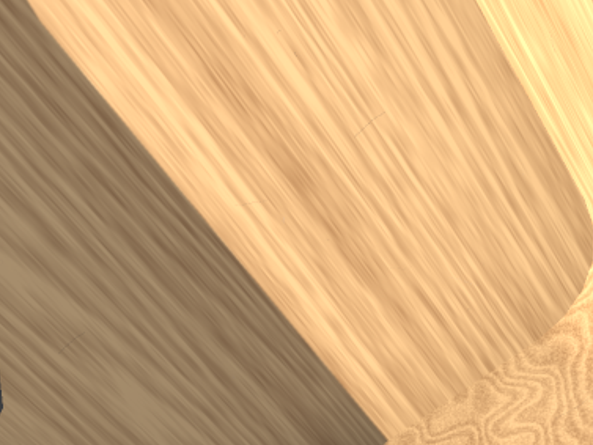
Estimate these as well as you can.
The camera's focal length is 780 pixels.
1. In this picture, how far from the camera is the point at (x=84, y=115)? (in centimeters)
21.8 cm.
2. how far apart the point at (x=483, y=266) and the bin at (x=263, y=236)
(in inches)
3.0 in.
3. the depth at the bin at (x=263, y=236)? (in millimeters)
244 mm.
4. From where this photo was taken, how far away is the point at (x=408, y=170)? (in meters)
0.245 m.
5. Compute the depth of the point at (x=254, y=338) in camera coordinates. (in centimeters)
25.6 cm.
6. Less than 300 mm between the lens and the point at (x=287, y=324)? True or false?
True.
